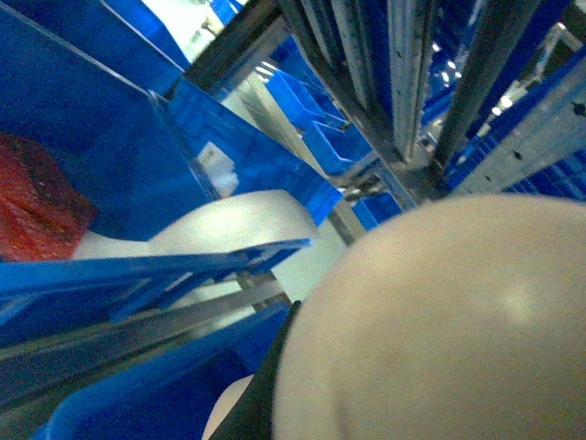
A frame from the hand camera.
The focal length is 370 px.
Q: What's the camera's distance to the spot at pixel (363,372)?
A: 6.3 cm
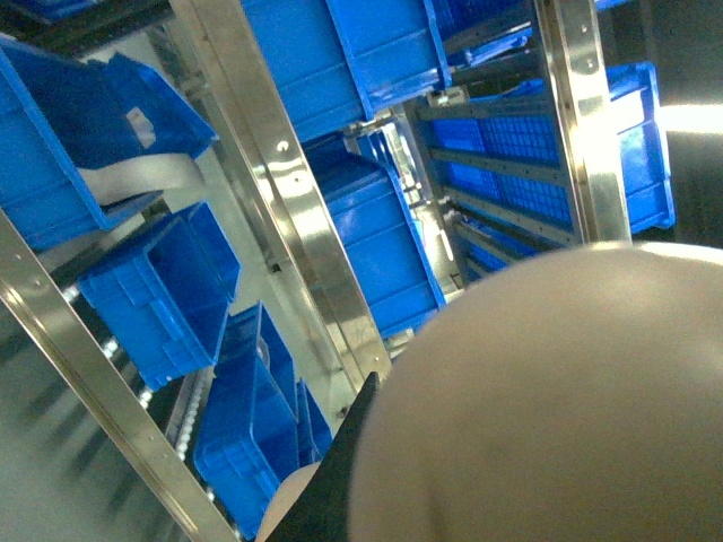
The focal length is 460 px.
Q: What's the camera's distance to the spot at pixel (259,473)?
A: 115.4 cm
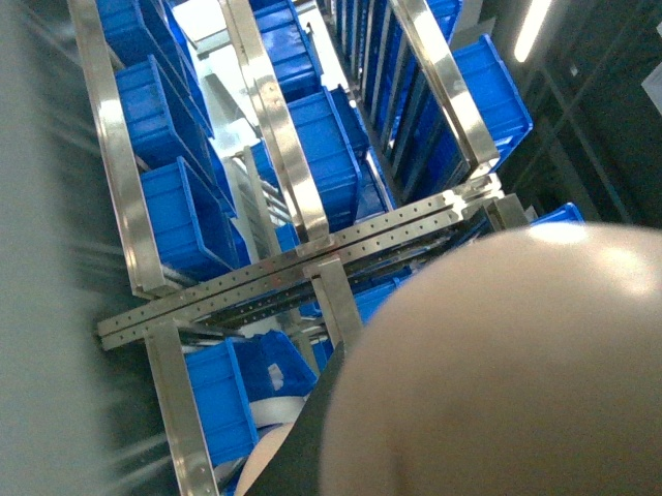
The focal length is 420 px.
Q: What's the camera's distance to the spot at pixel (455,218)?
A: 133.6 cm
